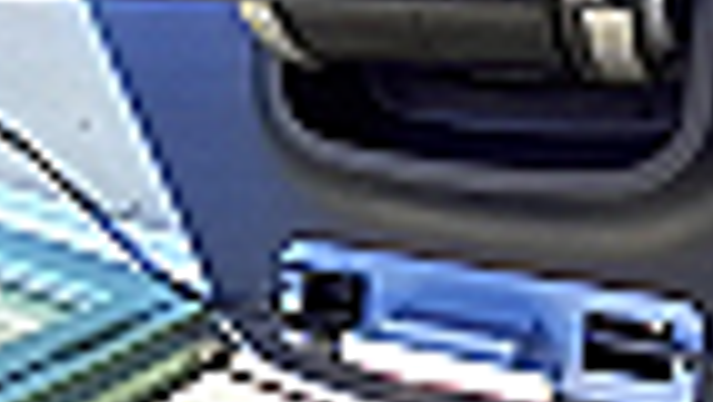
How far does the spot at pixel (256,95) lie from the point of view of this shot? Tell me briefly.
The camera is 19.5 inches from the spot at pixel (256,95).

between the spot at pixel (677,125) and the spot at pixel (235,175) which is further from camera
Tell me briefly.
The spot at pixel (235,175), it's more distant.

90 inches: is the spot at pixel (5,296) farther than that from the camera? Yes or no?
no

